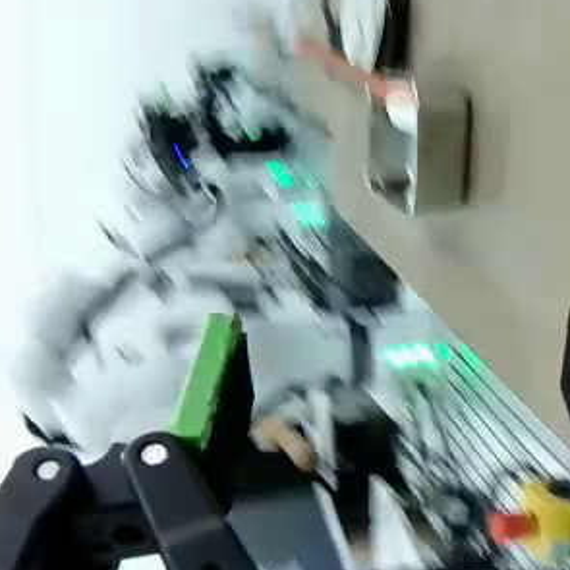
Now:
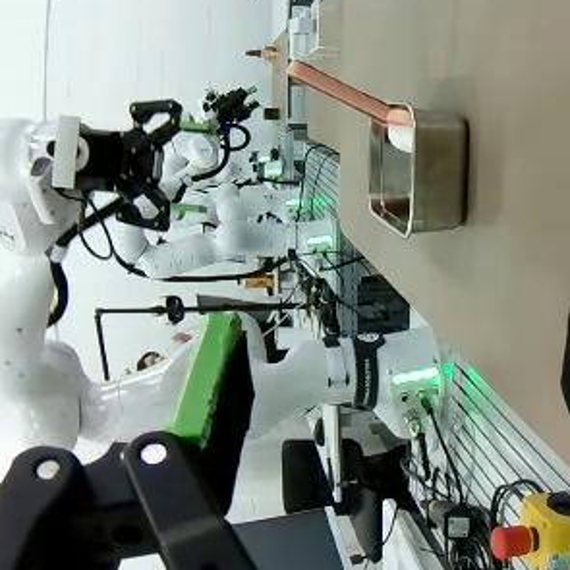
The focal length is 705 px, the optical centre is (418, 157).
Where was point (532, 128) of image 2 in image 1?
[541, 113]
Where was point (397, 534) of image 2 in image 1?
[387, 509]
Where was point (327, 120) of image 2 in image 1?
[318, 93]
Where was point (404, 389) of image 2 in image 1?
[397, 366]
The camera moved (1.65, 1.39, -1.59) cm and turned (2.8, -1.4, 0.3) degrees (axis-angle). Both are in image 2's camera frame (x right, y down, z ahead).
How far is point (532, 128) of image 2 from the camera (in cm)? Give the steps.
Same point in image 1: (541, 113)
Lens distortion: small
Corrected for the turn = (541, 113) rotated by (-2.8, 1.4, -0.3) degrees = (558, 147)
Shift in x = 558 - 532 = 26 px
Pixels from centre = 558 - 418 = 140 px
Depth = (focal length * move right - pixels from centre * move ahead) / shift = (705 * 1.65 - 140 * (-1.59)) / 26 = (1163.25 - (-222.6)) / 26 = 1385.85 / 26 = 53.3 cm
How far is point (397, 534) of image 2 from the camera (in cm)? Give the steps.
Same point in image 1: (387, 509)
Lens distortion: too large to triangulate
Estimated depth ≈ 127.1 cm
